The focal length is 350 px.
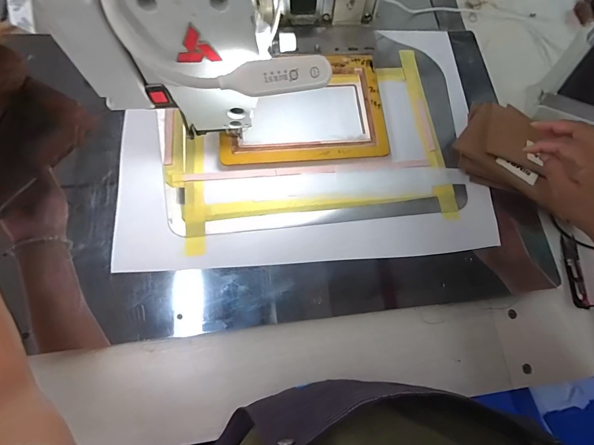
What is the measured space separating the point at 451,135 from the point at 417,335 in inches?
11.64

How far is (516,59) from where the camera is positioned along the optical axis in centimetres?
54.2

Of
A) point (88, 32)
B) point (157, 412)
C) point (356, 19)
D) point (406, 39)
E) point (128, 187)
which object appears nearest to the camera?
point (88, 32)

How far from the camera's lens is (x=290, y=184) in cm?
47.6

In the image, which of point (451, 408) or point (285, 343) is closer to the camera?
point (451, 408)

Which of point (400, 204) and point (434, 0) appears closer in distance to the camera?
point (400, 204)

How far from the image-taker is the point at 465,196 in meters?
0.470

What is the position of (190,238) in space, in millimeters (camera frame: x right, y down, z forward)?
(-129, 20, 445)

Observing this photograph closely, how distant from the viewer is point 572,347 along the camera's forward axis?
16.89 inches

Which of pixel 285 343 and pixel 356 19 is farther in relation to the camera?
pixel 356 19

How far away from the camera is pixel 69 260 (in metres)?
0.519

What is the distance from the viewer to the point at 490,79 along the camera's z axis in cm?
54.2

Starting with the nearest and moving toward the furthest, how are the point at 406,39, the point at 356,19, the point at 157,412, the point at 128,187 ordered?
1. the point at 157,412
2. the point at 128,187
3. the point at 356,19
4. the point at 406,39

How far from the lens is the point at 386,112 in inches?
20.34

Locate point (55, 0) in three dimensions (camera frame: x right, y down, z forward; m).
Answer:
(-0.164, -0.152, 0.255)

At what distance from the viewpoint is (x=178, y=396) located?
400 mm

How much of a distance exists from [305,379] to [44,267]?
36.5 cm

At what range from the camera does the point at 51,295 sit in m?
0.473

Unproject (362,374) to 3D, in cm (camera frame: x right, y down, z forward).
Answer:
(7.9, 18.0, 40.4)

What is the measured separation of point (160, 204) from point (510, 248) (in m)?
0.512

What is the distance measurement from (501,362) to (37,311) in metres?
0.577

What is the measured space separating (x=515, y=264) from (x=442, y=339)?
19.4cm

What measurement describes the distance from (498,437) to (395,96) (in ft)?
1.476
